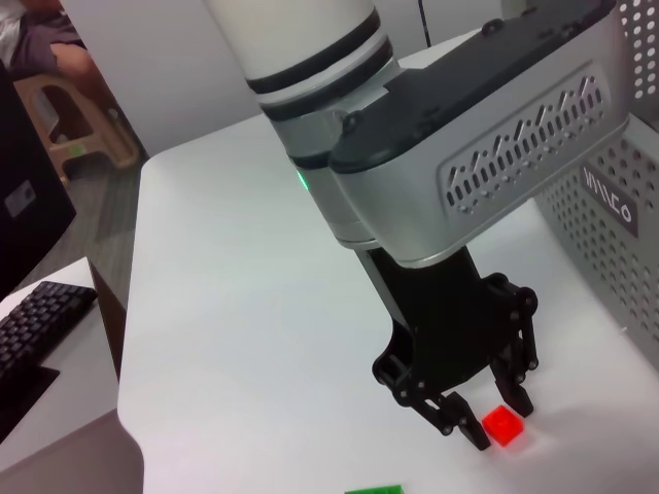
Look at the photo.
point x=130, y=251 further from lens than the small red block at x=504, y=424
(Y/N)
Y
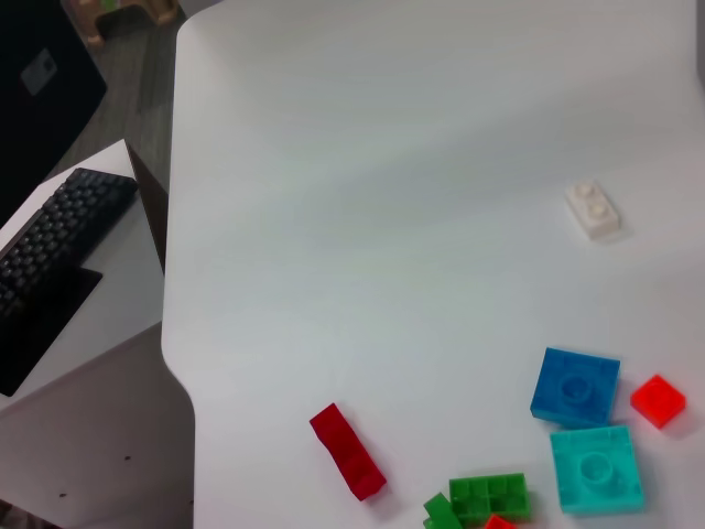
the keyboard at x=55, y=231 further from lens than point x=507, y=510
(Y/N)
Y
